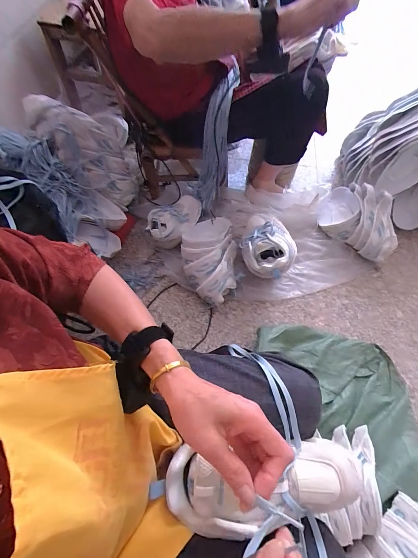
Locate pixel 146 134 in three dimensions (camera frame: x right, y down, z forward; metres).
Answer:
(-0.197, -0.455, 0.875)

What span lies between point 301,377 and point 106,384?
0.285 metres

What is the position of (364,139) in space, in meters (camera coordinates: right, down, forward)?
(0.628, -0.565, 1.125)

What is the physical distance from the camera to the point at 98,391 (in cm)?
28.0

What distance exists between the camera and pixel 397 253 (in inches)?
42.29

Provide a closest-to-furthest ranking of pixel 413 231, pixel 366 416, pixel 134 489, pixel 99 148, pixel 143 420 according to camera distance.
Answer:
pixel 134 489 < pixel 143 420 < pixel 366 416 < pixel 99 148 < pixel 413 231

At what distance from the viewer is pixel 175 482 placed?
0.353 meters

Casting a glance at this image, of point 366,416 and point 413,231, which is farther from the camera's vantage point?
point 413,231

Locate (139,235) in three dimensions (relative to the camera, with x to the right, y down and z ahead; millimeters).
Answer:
(-263, -164, 1054)

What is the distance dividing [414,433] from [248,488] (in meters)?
0.783

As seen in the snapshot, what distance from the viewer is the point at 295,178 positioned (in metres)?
1.273

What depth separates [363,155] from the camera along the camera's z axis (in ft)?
3.597

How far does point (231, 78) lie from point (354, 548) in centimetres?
120.8

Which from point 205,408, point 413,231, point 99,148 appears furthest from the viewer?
point 413,231

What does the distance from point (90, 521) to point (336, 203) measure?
3.967 ft

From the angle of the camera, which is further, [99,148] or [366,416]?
[99,148]

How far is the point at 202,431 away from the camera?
25.1cm

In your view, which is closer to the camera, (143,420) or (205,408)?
(205,408)

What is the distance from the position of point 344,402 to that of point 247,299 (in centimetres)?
41.5

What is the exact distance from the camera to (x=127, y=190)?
95.0 cm

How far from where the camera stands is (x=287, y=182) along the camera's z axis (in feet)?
3.888

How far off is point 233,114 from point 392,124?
58.1 centimetres

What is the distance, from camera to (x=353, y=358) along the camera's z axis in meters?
0.866
